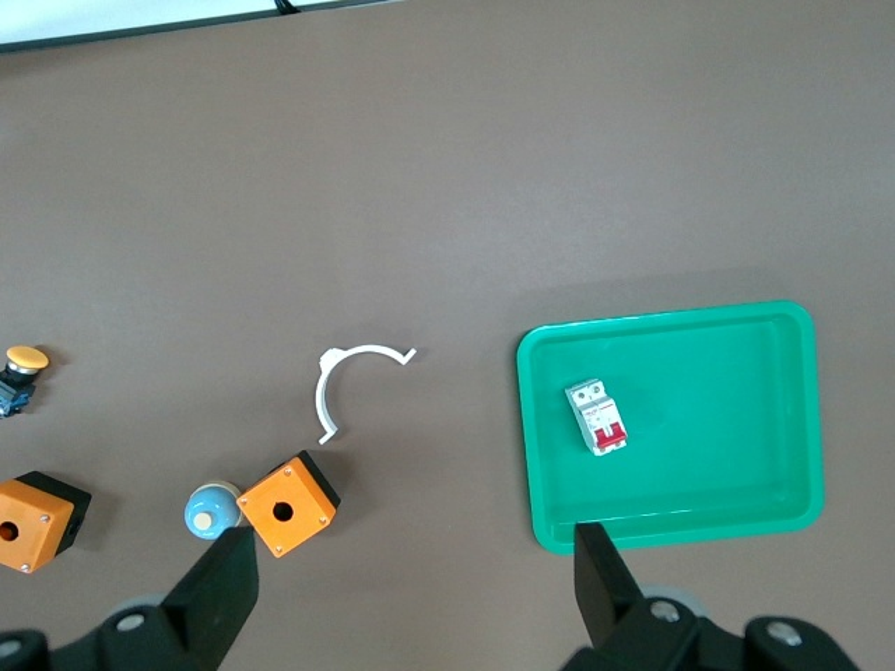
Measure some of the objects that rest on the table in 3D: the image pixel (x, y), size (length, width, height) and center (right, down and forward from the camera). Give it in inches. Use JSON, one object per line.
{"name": "white curved plastic part", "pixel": [330, 358], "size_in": [5.9, 2.9, 0.6], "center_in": [-4.5, 1.9, 24.5]}

